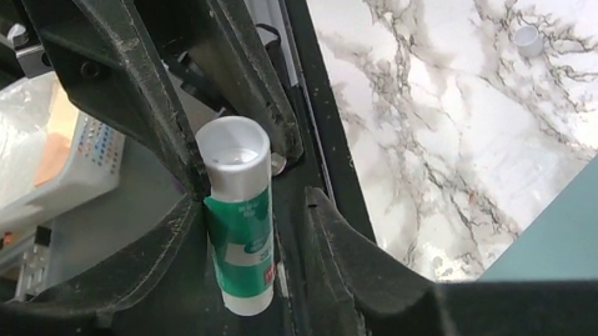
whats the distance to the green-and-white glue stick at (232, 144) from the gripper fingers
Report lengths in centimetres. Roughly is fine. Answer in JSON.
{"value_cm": 3}
